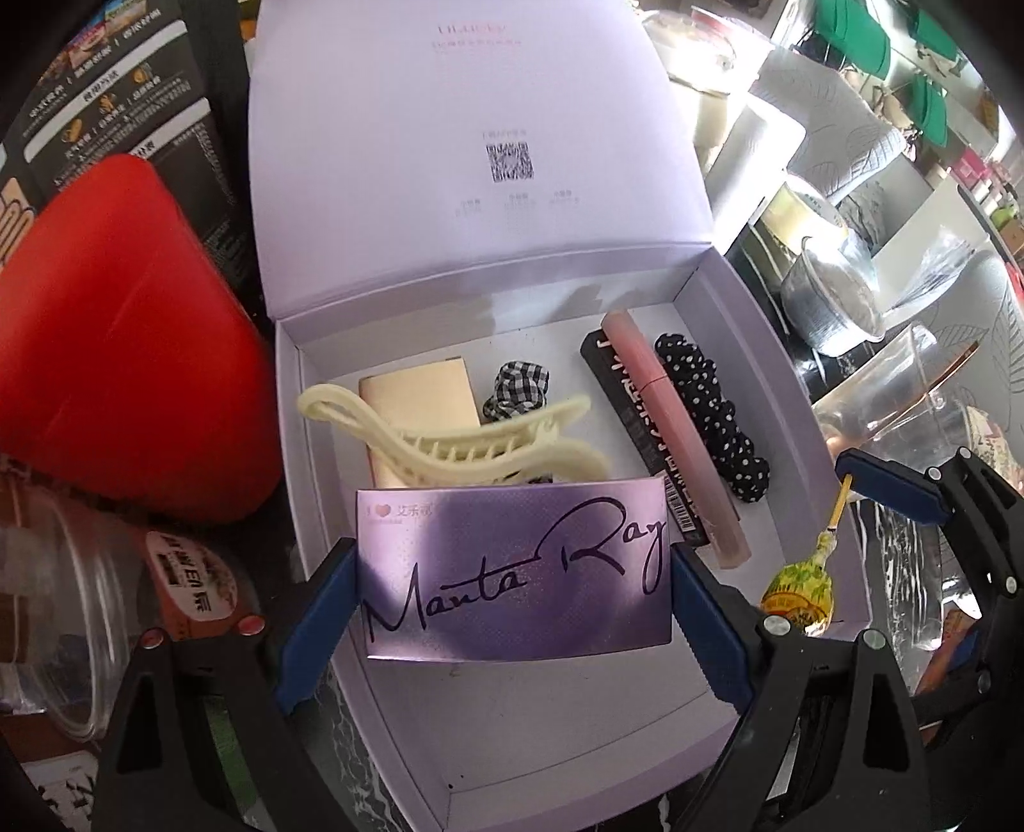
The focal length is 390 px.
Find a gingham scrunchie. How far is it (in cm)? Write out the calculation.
Pixel: (519, 384)
Edge pixels: (493, 390), (546, 396)
Apparent size = sqrt((546 - 493)^2 + (396 - 390)^2) = 53 px
Real size: about 2.3 cm
Distance from the camera = focal length * real size / apparent size = 390 * 2.3 / 53 = 16.9 cm
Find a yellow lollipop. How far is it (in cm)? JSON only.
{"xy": [797, 592], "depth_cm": 8.9}
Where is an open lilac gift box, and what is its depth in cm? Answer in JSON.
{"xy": [290, 410], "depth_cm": 12.8}
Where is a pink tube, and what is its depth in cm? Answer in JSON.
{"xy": [672, 436], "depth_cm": 16.4}
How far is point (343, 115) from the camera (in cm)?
11.6
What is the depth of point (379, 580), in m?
0.10
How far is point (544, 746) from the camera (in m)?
0.14
